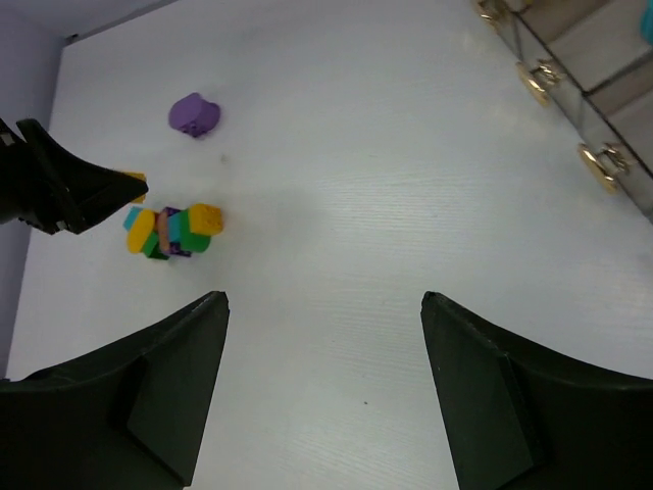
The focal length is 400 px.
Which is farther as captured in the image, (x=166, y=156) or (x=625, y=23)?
(x=166, y=156)

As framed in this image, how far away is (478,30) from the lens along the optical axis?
0.36 m

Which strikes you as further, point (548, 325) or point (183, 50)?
point (183, 50)

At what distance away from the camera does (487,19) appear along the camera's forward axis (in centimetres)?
31.4

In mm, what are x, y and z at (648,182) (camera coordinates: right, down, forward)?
(191, -36, 233)

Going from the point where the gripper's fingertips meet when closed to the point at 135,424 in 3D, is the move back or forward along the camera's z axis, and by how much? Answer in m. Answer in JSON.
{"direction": "back", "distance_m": 0.070}

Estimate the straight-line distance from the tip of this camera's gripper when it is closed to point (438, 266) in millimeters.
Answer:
218

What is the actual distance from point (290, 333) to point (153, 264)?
241 mm

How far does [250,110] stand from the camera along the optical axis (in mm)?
486

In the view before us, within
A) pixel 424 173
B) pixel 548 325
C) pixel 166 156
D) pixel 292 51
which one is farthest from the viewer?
pixel 166 156

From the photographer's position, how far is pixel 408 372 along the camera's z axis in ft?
1.12

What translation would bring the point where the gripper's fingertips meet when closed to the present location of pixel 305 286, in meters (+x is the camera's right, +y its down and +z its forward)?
(-0.018, 0.023, 0.261)

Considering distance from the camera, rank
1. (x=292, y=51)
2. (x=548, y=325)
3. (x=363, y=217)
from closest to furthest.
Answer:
(x=548, y=325) < (x=363, y=217) < (x=292, y=51)

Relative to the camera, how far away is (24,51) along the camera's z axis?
756mm

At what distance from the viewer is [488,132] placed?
33.8cm

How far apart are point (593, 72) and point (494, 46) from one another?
0.270 ft

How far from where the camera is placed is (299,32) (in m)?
0.46

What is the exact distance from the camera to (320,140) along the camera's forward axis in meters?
0.43

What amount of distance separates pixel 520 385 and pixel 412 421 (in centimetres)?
29.3

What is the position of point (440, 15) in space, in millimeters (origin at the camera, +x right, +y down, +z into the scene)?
(111, -215, 376)

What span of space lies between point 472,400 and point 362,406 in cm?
28.5

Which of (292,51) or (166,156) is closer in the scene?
(292,51)

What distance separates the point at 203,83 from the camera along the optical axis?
1.771ft

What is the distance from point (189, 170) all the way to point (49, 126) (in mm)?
472

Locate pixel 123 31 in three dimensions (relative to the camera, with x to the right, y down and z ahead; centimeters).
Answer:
(-33.5, -35.7, 66.9)

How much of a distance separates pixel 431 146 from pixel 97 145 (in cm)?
56.0

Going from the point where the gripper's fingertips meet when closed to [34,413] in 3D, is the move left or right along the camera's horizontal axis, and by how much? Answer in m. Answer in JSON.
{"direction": "left", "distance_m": 0.038}
